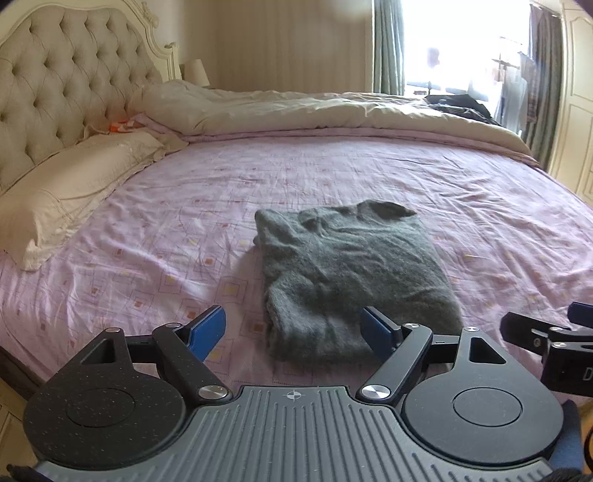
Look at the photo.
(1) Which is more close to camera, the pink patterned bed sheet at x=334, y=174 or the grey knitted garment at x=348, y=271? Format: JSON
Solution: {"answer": "grey knitted garment"}
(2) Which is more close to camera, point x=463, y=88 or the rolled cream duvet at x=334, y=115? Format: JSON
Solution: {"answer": "rolled cream duvet at x=334, y=115"}
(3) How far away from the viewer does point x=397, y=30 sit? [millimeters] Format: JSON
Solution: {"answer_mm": 1837}
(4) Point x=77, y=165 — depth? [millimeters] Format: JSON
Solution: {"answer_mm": 539}
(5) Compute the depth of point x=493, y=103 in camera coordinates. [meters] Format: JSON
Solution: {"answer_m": 1.710}
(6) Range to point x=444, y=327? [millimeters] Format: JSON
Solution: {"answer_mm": 215}
